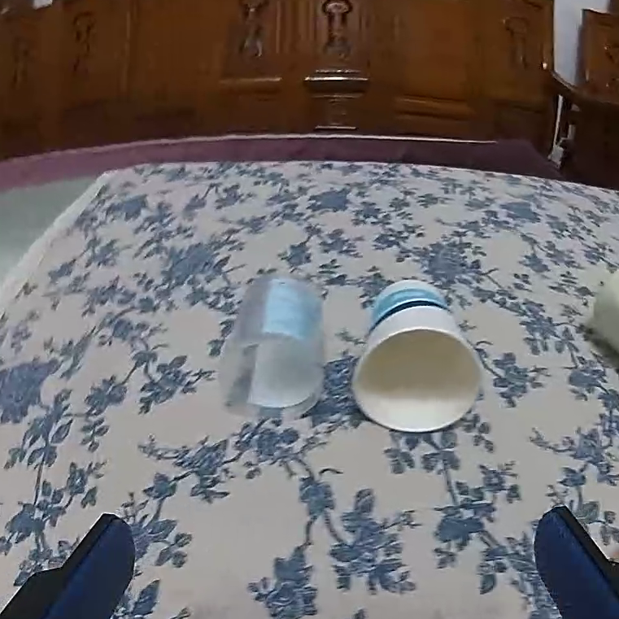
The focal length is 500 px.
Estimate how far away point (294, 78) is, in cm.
112.6
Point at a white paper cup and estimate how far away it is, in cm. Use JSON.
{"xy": [416, 377], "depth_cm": 27.7}
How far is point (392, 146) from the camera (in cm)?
108.8
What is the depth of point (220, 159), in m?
1.006
